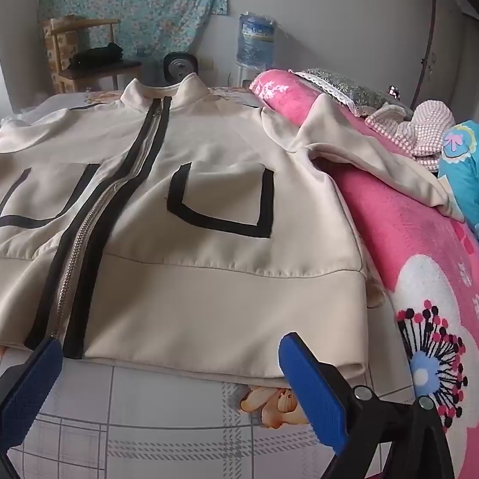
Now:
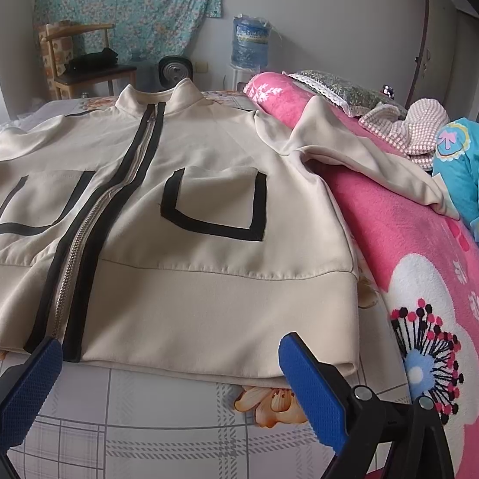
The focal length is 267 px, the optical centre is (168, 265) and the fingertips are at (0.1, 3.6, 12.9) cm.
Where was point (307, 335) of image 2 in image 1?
[314, 335]
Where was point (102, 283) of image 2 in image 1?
[106, 278]
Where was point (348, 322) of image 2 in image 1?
[357, 322]
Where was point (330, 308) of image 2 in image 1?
[339, 307]
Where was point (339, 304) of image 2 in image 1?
[347, 304]
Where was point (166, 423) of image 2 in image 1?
[171, 423]
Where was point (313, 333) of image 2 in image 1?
[321, 333]
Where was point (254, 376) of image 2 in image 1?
[261, 375]
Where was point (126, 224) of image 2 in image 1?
[131, 218]
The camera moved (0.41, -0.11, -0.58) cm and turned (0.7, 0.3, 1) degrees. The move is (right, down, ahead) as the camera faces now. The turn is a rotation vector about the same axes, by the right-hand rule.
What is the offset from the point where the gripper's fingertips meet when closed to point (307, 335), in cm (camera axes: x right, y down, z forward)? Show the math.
Same point in image 1: (314, 335)
Lens distortion: too large to triangulate
Estimated depth ≈ 18.0 cm
Right of the camera ≈ 10.7 cm
Down from the camera ≈ 5.4 cm
Offset = (right, down, depth) − fingertips = (10.7, 5.4, 18.0) − (0.1, 3.6, 12.9) = (10.6, 1.8, 5.1) cm
Is that point where the fingertips would close? no
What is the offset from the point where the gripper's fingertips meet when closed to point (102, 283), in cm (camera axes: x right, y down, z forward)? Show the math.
Same point in image 1: (106, 278)
Lens distortion: small
Corrected for the turn = (106, 278) rotated by (-0.7, -0.3, -1) degrees = (105, 282)
Shift in x = 105 − 102 = 3 px, too small to triangulate
Estimated depth ≈ 21.9 cm
Right of the camera ≈ -5.5 cm
Down from the camera ≈ 1.6 cm
Offset = (right, down, depth) − fingertips = (-5.5, 1.6, 21.9) − (0.1, 3.6, 12.9) = (-5.6, -2.0, 9.0) cm
Is that point where the fingertips would close? no
